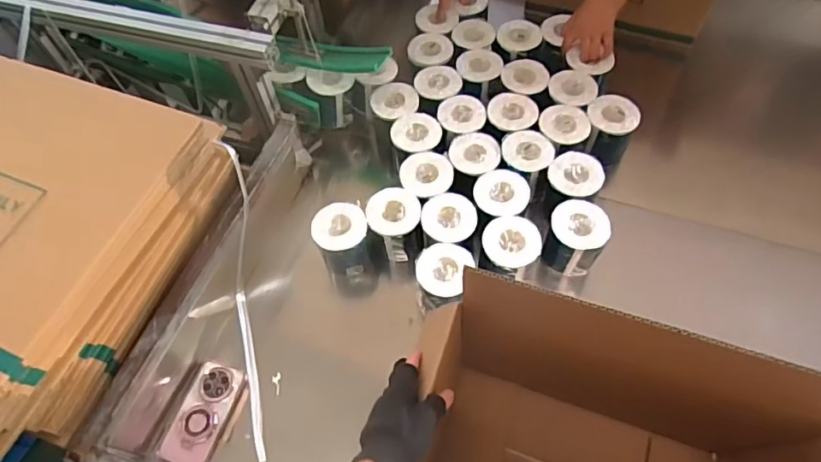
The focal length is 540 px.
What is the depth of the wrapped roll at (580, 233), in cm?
94.1
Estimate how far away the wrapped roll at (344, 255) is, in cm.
101.6
